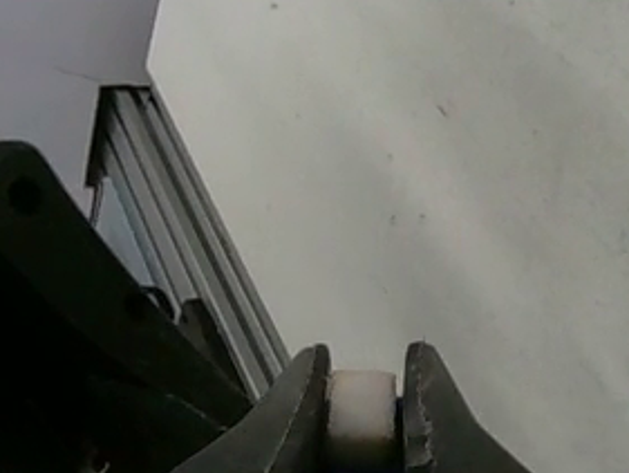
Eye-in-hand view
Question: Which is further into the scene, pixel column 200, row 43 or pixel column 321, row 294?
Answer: pixel column 200, row 43

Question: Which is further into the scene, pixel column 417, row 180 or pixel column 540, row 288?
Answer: pixel column 417, row 180

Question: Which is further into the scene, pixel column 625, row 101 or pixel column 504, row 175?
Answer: pixel column 504, row 175

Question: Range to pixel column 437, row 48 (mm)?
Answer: around 342 mm

